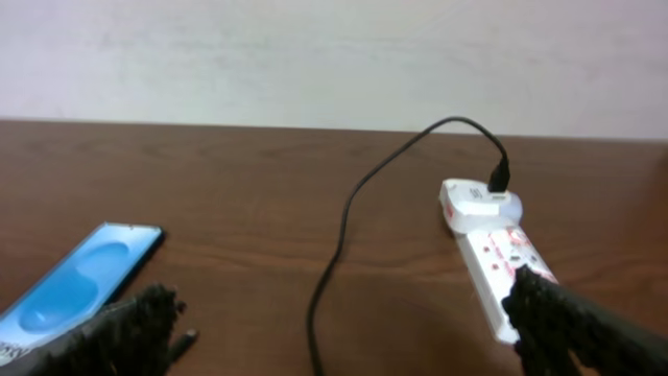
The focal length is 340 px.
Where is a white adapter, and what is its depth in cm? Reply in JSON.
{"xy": [483, 213], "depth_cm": 32.8}
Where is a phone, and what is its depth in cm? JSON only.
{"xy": [85, 281], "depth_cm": 30.0}
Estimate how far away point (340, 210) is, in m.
0.412
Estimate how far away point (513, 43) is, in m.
0.525
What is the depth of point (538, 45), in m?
0.525
